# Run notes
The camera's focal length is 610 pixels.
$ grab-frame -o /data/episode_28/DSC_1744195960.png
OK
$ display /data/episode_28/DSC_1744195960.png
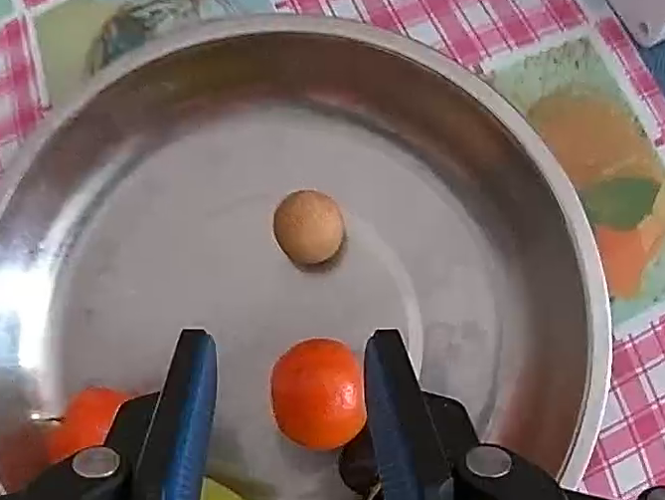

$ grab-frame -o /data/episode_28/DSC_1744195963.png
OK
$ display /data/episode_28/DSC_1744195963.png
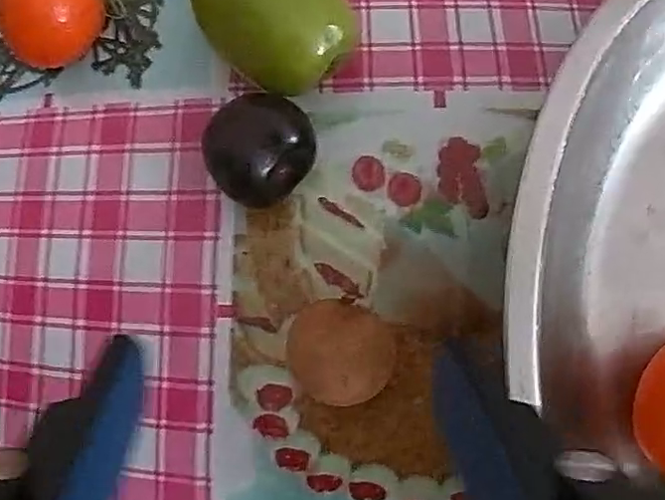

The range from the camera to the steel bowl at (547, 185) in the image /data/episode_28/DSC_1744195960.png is 19.2 centimetres.
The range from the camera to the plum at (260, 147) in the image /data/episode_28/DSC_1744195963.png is 15.3 centimetres.
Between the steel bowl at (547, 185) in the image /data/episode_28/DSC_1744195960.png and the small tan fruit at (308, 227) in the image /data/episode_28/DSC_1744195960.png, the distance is 8.4 centimetres.
